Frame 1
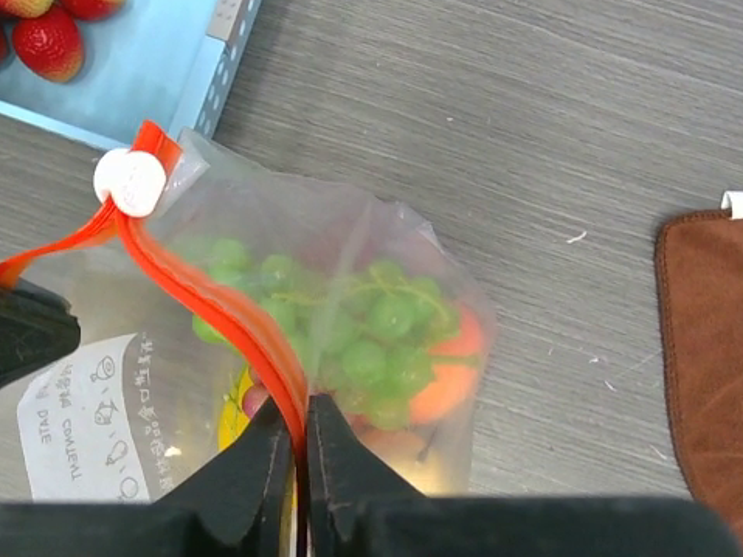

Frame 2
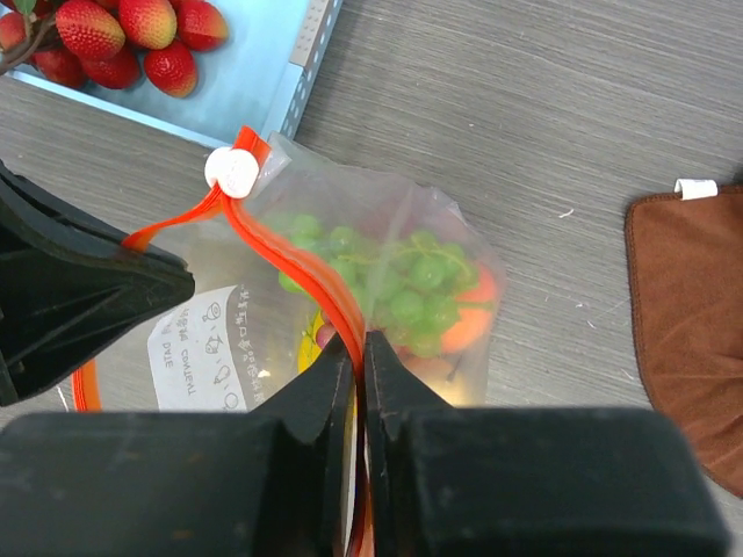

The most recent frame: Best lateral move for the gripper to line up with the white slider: left.
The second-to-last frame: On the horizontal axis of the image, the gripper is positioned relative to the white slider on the right.
